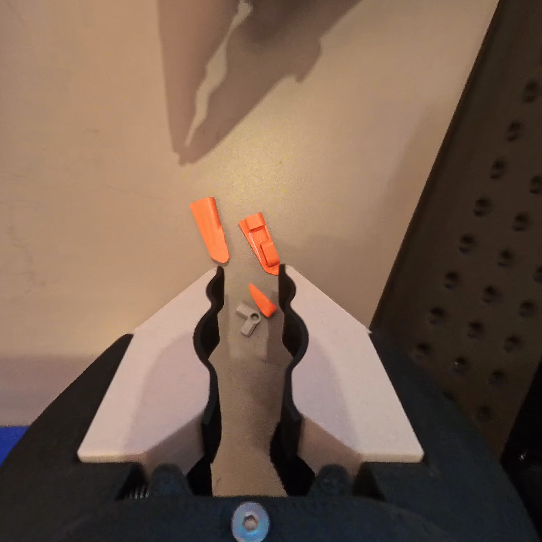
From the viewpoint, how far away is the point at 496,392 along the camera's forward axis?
0.611 feet

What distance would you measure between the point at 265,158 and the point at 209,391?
0.159 m

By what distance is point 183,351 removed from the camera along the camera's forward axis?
84 millimetres

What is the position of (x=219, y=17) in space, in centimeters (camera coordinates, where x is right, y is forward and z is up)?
(-3.1, 19.8, 14.4)

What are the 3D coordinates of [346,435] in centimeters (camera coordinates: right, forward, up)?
(1.5, 6.4, -3.4)

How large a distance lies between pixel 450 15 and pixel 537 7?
41 mm

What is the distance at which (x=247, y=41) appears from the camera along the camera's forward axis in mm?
199

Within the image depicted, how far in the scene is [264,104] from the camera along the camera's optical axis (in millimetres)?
200

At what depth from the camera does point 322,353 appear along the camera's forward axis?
8.6 centimetres

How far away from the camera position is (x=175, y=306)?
103 mm

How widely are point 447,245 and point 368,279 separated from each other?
45 mm

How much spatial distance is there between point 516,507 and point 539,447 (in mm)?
185

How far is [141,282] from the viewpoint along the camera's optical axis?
19.1cm

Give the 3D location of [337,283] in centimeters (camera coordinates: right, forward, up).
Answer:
(4.0, 20.2, -0.9)

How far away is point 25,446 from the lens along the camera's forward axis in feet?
0.190

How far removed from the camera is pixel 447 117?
0.209 meters

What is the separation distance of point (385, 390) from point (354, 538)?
0.117ft
